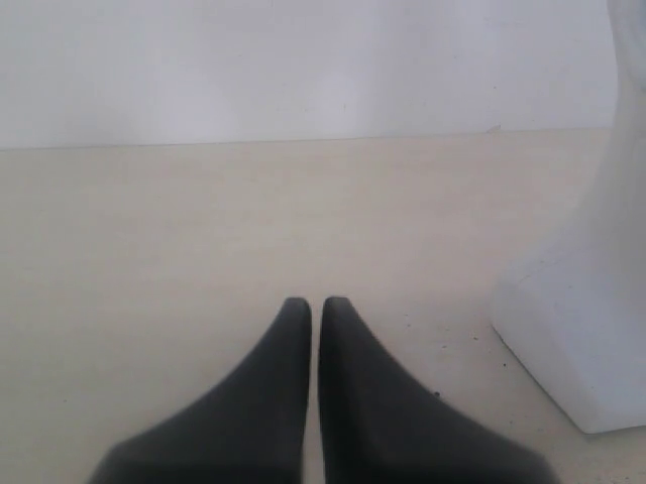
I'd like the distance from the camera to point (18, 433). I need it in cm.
24.9 centimetres
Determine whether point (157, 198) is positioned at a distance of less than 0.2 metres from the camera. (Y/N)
N
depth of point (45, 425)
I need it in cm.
25.3 centimetres
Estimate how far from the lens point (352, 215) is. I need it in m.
0.446 metres
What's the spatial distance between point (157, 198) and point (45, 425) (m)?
0.258 metres
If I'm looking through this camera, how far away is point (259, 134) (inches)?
24.5 inches
